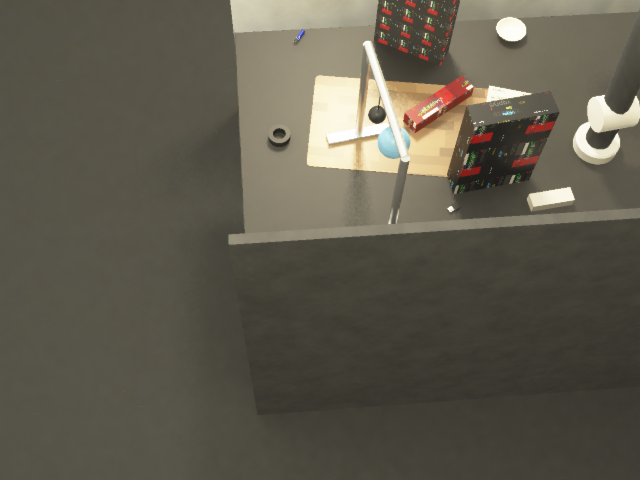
Which is at less depth: the bowl at <511, 29> or the box at <501, 141>?
the box
the depth at the ball at <390, 144>?
178 cm
how far away is the spot at <369, 21> from the camera in this shot
260 cm
Estimate depth: the spot at <396, 129>.
176 cm
Roughly how far is the bowl at <511, 29> from the ball at <390, 144> in the actual scene?
76 cm
Based on this photo, what's the distance between the box at <501, 141> and the spot at <396, 129>?
30 cm
How much distance separates the camera from the spot at <426, 56>?
228 cm
